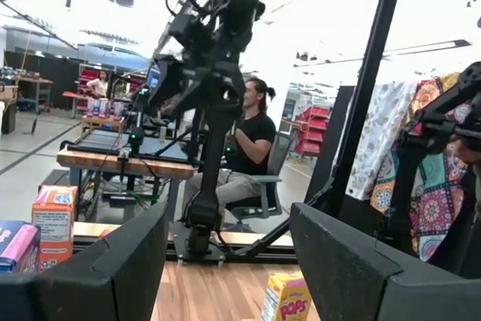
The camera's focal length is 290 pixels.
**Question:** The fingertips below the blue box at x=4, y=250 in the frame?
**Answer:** no

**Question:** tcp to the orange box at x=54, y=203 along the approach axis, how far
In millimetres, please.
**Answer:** 191mm

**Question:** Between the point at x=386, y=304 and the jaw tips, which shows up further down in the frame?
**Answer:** the point at x=386, y=304

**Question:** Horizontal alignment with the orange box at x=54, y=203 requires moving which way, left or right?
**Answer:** left

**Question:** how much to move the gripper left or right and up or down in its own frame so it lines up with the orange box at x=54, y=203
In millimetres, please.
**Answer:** left 178mm, then down 93mm

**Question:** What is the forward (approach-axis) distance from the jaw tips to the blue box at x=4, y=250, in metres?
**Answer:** 0.088m

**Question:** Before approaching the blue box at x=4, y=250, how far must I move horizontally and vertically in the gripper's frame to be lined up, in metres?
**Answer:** left 0.164m, then down 0.080m

